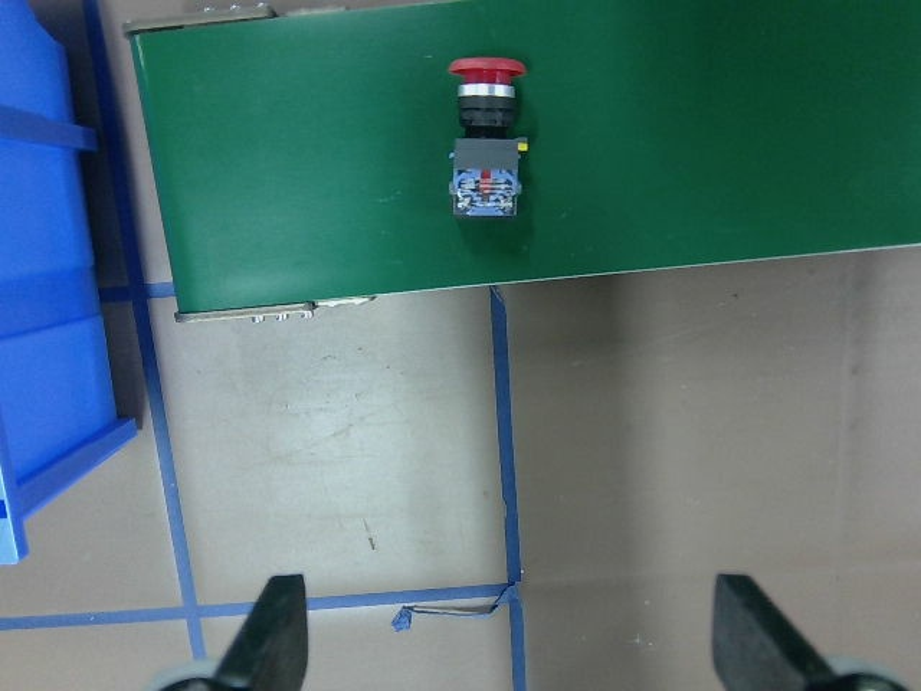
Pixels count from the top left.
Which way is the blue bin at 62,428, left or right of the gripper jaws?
left
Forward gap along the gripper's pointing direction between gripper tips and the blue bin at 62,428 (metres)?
roughly 0.230 metres
